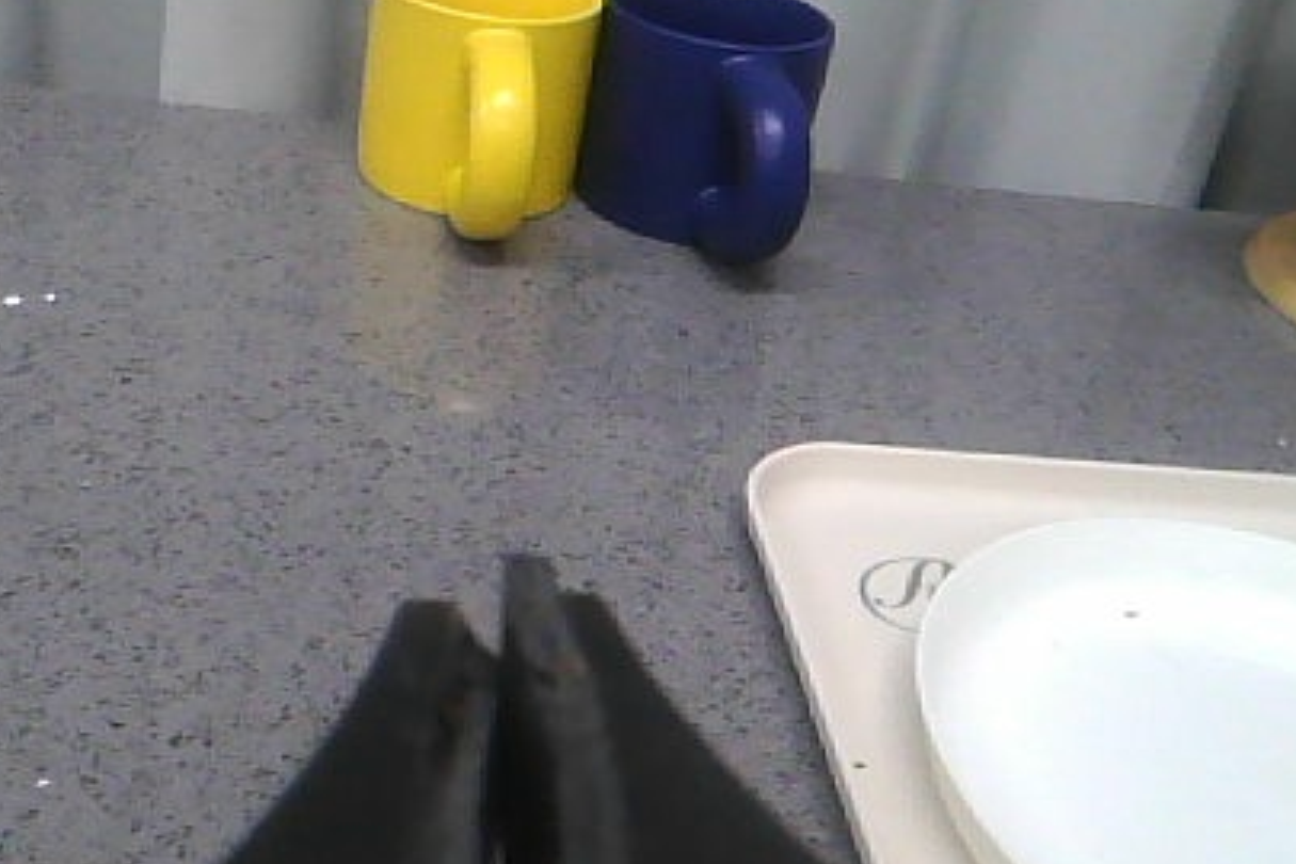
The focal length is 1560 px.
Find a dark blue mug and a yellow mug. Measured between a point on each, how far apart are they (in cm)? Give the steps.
Dark blue mug: at (705, 81), depth ≈ 56.8 cm
Yellow mug: at (478, 33), depth ≈ 55.9 cm
Difference in the image plane ≈ 8.4 cm
Depth difference = 56.8 - 55.9 = 0.9 cm
Total distance = sqrt(difference in the image plane^2 + depth difference^2) = sqrt(8.4^2 + 0.9^2) = 8.4 cm
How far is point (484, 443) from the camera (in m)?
0.461
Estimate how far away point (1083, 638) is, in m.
0.412
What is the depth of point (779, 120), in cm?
54.6
